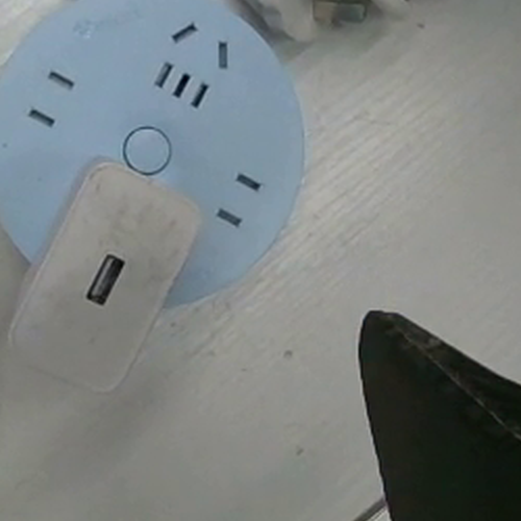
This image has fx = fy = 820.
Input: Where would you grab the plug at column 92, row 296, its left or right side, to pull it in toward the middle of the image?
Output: right
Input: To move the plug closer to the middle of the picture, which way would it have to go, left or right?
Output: right
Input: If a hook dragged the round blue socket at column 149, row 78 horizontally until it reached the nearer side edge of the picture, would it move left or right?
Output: left
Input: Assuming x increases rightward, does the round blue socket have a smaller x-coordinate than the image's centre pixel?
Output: yes
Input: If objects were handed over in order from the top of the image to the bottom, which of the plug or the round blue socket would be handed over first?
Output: the round blue socket
